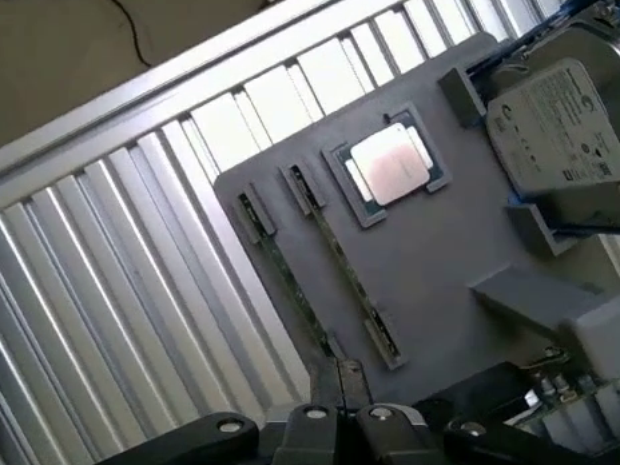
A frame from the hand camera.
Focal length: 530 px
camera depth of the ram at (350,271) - 343 millimetres
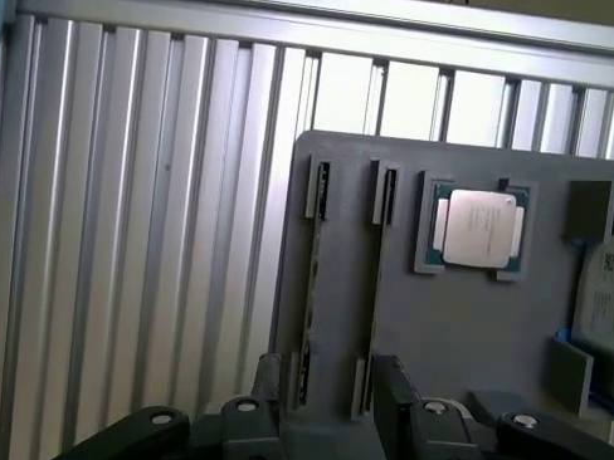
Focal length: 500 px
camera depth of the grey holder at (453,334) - 296 millimetres
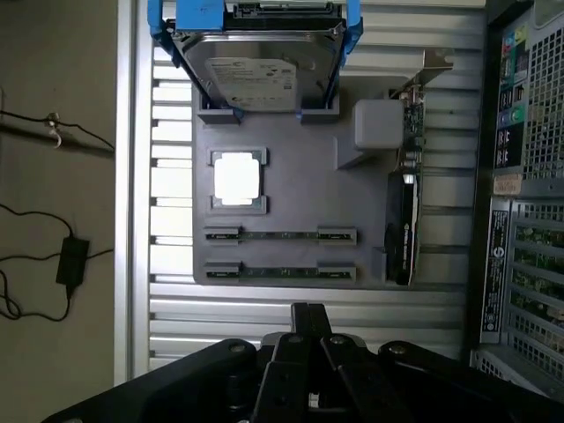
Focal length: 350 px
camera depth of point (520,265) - 310 millimetres
